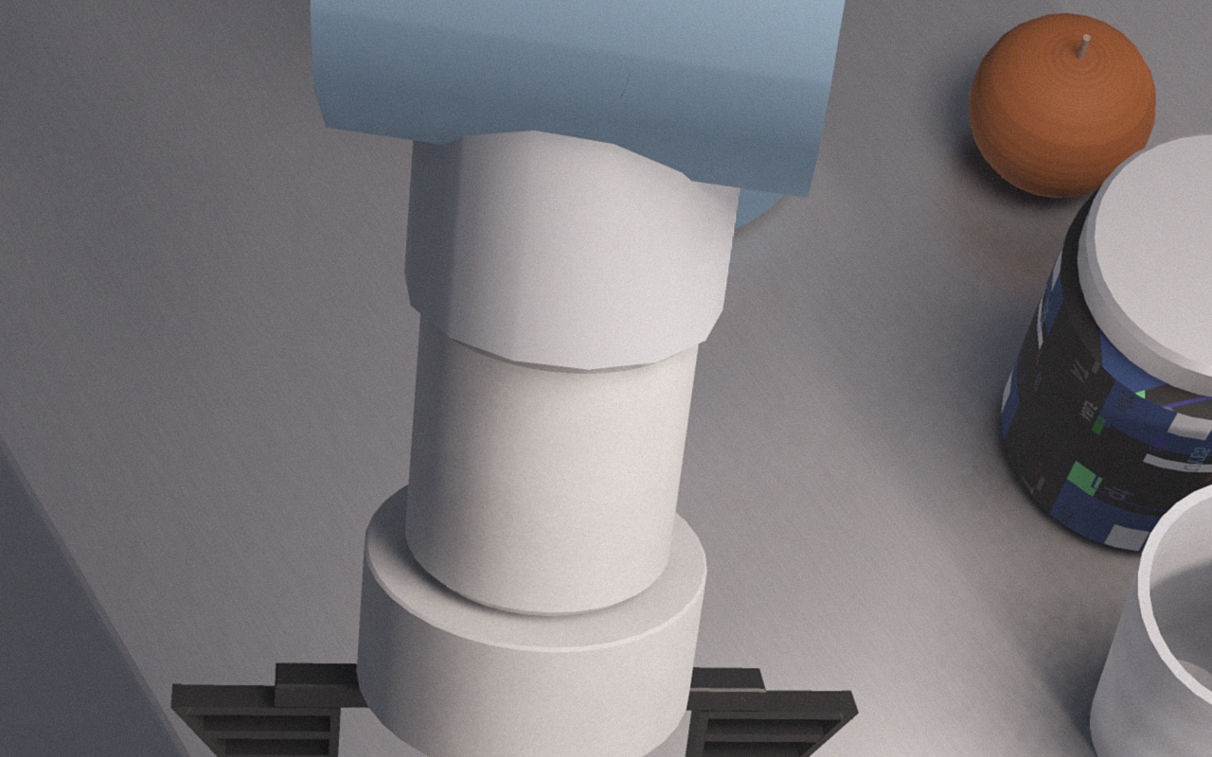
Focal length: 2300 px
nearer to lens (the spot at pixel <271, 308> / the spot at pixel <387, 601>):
The spot at pixel <387, 601>
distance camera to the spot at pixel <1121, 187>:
0.64 m
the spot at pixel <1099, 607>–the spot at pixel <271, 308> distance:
0.28 m
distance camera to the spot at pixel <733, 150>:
0.39 m
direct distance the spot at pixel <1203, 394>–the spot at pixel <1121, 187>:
0.06 m
